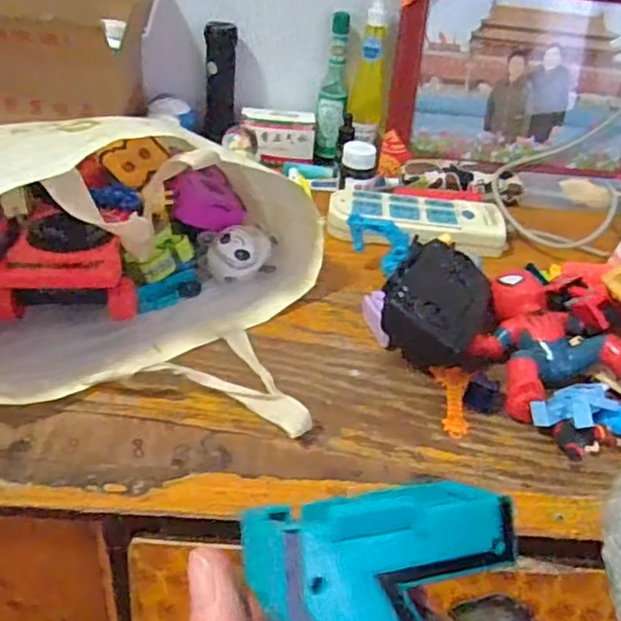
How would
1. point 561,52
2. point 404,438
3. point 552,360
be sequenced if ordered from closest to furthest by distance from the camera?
point 404,438 → point 552,360 → point 561,52

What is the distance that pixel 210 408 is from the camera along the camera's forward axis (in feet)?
1.682

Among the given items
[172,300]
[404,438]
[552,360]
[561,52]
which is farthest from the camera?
[561,52]

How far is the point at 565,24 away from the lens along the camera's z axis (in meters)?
0.822

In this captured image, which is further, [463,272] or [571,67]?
[571,67]

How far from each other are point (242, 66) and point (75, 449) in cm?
58.4

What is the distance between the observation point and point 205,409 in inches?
20.10

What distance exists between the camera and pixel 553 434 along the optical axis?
51.1cm

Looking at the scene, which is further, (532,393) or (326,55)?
(326,55)

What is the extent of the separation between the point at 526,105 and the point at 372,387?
527mm

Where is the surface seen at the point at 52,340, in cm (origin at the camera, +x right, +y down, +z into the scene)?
(-21.7, 2.5, 55.0)

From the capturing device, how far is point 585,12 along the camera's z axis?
2.681ft

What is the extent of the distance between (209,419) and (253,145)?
1.455ft

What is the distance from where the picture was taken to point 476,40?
2.709 ft

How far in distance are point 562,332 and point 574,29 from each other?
46.8cm

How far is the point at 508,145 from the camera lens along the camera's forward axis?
89.4 cm

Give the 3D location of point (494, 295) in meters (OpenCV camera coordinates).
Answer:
(0.177, -0.014, 0.617)

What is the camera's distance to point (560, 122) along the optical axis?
88.1 cm

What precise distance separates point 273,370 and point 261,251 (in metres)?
0.148

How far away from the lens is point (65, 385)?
1.637ft

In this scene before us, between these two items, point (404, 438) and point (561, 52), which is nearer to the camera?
point (404, 438)

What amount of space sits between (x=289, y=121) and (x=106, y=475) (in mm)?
575

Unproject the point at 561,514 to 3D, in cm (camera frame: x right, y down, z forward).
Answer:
(18.0, 14.7, 45.9)
